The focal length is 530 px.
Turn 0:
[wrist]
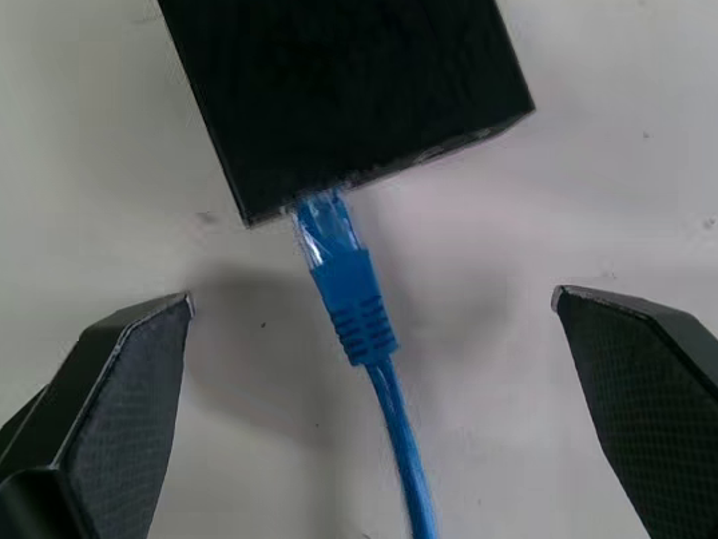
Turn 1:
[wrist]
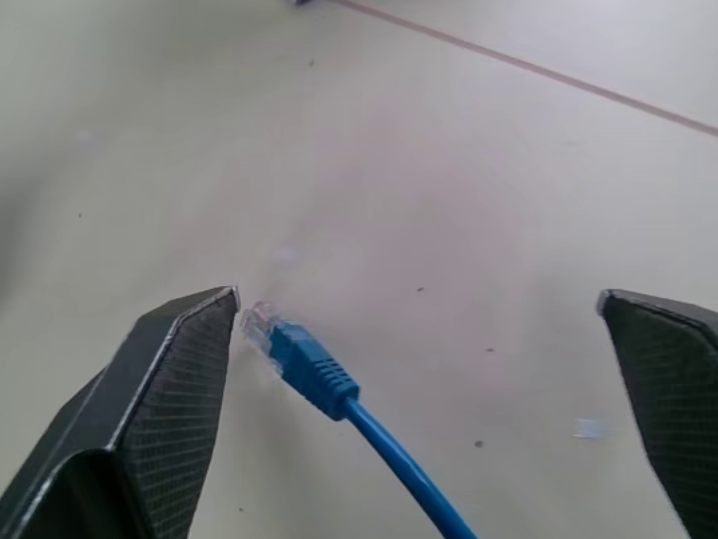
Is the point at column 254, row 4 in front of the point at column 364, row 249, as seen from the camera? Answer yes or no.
No
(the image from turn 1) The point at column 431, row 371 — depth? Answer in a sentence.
The camera is 12.9 centimeters from the point at column 431, row 371.
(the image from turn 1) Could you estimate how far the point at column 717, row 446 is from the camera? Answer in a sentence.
Its depth is about 7.0 centimeters.
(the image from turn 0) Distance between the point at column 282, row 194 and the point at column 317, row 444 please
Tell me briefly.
5.1 centimeters or so.
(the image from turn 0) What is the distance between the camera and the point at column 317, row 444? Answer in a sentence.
The point at column 317, row 444 sits about 10.5 centimeters away.
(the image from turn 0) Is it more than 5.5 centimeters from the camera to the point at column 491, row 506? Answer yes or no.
Yes
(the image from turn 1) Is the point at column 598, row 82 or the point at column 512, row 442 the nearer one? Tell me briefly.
The point at column 512, row 442.
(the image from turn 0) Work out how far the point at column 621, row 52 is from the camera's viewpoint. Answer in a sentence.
Its depth is about 11.5 centimeters.
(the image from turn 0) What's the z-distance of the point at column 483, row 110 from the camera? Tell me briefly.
Around 9.3 centimeters.
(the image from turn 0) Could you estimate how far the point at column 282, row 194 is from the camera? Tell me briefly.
Estimated at 8.8 centimeters.
